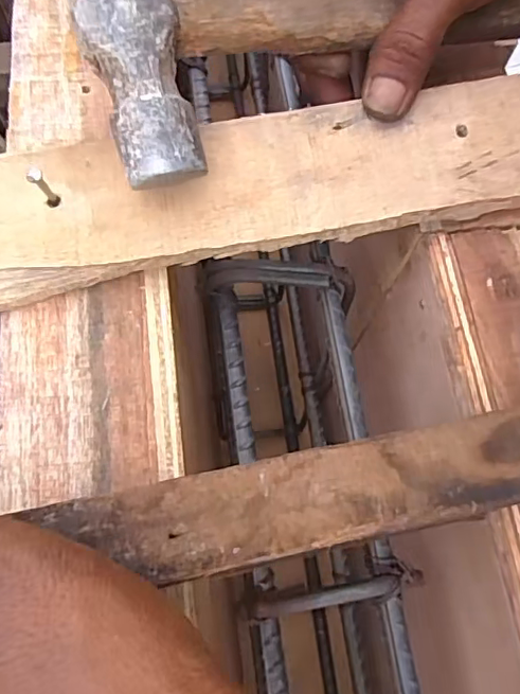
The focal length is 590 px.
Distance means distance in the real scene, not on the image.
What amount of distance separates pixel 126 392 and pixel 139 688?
4.87 inches

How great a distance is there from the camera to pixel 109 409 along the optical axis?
0.768 ft

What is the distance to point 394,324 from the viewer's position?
0.318 m

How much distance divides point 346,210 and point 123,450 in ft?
0.423

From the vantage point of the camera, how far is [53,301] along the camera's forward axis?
0.246 metres

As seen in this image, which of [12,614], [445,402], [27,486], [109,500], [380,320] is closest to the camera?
[12,614]

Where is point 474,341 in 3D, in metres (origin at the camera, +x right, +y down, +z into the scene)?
(0.090, -0.003, 0.245)

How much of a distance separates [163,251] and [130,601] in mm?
133

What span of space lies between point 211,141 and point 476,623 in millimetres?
229

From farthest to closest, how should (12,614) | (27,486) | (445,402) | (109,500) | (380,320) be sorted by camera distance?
1. (380,320)
2. (445,402)
3. (27,486)
4. (109,500)
5. (12,614)

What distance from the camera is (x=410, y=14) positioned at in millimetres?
220

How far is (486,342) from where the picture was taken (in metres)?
0.245

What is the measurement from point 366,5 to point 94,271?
156 mm

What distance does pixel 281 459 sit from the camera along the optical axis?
198 mm

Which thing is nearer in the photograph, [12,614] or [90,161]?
[12,614]

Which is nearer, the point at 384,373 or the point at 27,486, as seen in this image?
the point at 27,486

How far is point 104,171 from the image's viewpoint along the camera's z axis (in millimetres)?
235

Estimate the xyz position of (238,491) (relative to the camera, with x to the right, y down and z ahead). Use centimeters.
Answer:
(-0.6, 4.5, 19.3)

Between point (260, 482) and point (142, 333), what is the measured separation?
86 millimetres

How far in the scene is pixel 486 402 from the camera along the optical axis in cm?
23.6

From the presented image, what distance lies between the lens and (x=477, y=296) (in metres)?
0.252

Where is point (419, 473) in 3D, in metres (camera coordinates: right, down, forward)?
(0.053, 0.040, 0.198)

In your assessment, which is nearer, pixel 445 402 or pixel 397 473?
pixel 397 473
